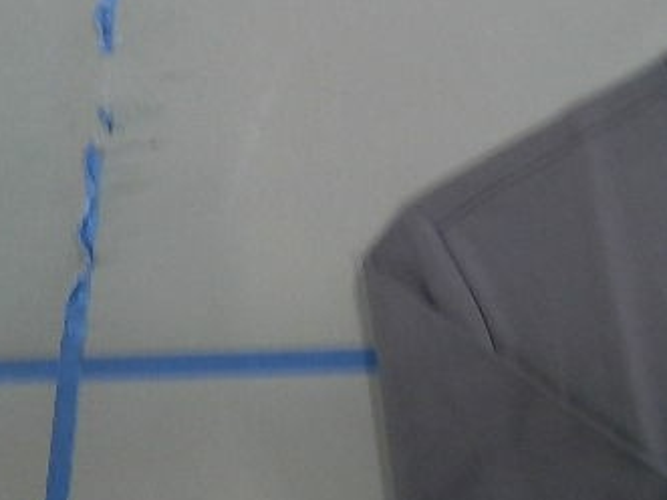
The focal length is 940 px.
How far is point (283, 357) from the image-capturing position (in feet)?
1.282

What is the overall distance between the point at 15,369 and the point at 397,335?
0.160 metres

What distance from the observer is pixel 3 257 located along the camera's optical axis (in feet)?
1.386

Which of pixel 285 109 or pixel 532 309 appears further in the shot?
pixel 285 109

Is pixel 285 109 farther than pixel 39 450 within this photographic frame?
Yes

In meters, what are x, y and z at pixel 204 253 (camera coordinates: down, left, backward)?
(0.001, 0.055, -0.411)

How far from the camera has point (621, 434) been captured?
36.0 centimetres

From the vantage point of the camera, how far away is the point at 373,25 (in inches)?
17.22

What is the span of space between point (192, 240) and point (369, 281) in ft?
0.260

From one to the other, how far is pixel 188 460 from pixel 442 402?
0.104 meters

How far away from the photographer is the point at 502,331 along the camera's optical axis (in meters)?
0.381

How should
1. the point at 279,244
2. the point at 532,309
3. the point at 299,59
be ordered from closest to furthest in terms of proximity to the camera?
the point at 532,309 < the point at 279,244 < the point at 299,59

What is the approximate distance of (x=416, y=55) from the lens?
430 millimetres

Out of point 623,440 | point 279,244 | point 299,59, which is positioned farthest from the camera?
point 299,59

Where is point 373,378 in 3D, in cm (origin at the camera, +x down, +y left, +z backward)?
(5.2, -1.6, -38.3)

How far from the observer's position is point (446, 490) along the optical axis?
36.4cm

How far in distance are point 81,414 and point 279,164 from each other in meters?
0.134

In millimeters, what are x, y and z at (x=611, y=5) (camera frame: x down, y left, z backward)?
(-113, -128, -425)

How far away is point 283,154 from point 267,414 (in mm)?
116

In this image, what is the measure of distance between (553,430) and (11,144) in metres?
0.270

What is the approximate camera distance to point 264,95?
0.433 m

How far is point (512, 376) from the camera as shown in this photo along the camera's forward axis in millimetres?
375

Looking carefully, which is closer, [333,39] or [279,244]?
[279,244]
